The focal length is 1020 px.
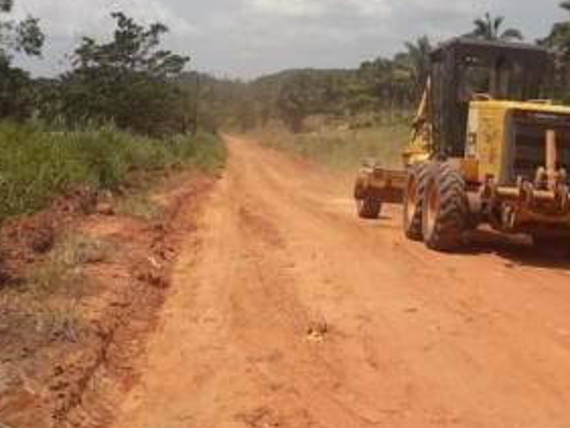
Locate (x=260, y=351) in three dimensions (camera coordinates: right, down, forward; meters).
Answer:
(-0.18, 1.03, 7.68)

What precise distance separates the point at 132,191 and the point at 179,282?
38.7 feet

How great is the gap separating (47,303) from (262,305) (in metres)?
1.97

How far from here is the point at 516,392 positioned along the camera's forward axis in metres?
6.65

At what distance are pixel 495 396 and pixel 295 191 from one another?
19.0 meters

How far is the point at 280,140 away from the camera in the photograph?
2693 inches

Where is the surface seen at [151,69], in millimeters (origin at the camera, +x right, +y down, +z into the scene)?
(-5841, -6296, 44542)

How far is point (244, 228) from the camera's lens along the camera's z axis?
15.8 meters

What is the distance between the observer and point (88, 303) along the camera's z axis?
885cm

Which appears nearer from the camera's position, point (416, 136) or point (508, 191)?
point (508, 191)

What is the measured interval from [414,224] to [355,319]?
18.3 feet

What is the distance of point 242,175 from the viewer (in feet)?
108

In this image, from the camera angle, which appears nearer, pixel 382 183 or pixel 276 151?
pixel 382 183

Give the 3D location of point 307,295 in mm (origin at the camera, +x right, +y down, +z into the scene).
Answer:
(218, 783, 9918)

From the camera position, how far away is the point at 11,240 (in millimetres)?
10914

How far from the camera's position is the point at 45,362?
22.1 feet

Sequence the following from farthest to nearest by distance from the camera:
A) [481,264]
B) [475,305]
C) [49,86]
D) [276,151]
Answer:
[276,151]
[49,86]
[481,264]
[475,305]

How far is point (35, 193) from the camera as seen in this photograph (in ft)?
47.2

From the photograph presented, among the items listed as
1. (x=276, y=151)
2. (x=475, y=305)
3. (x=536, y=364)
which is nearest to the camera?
(x=536, y=364)

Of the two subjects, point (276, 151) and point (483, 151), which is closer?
point (483, 151)

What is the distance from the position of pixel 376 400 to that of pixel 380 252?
6452 mm

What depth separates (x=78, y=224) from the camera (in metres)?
14.2

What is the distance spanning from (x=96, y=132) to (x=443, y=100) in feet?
43.4
